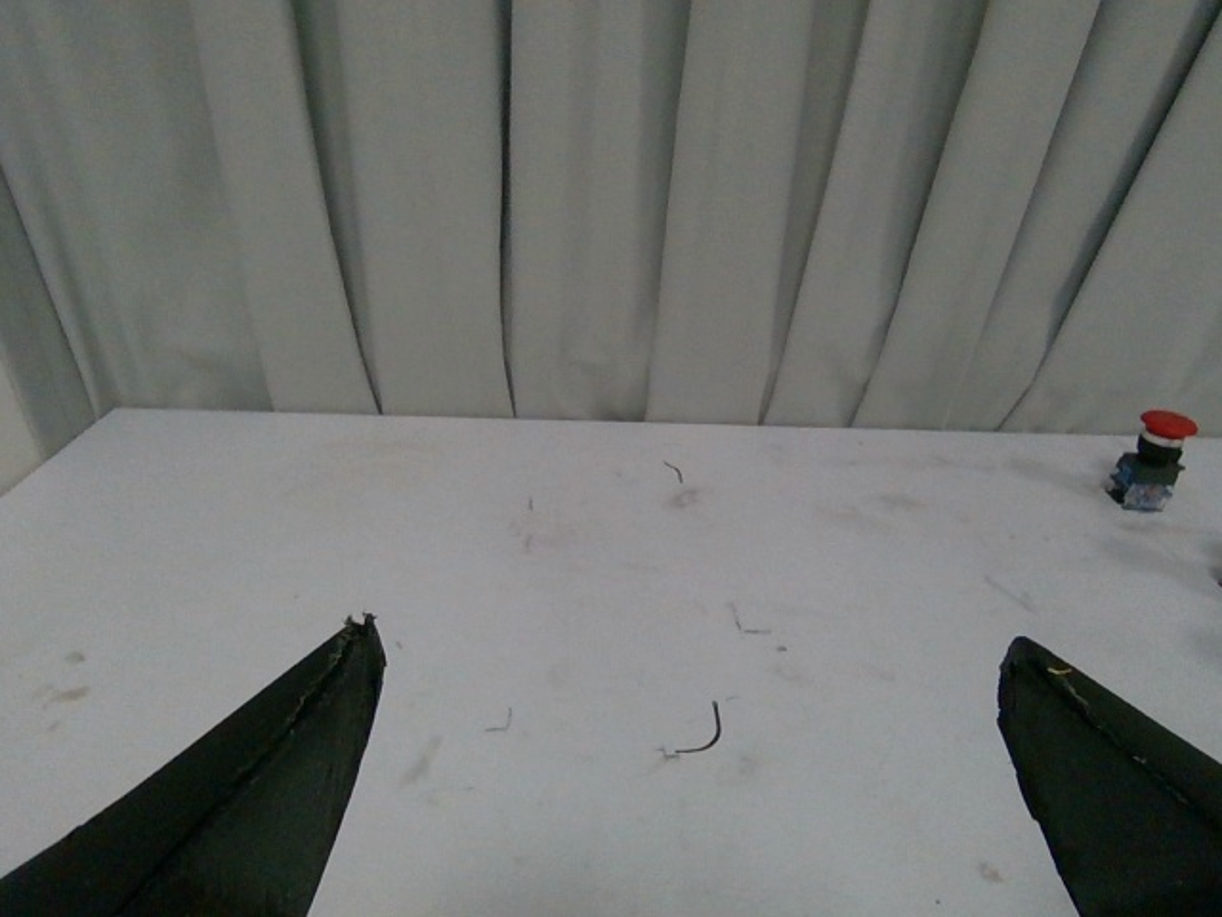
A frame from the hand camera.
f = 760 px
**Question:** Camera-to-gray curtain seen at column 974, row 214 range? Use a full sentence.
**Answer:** The distance between the lens and the gray curtain seen at column 974, row 214 is 57 cm.

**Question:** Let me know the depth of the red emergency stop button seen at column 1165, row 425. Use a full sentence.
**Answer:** The camera's distance to the red emergency stop button seen at column 1165, row 425 comes out to 58 cm.

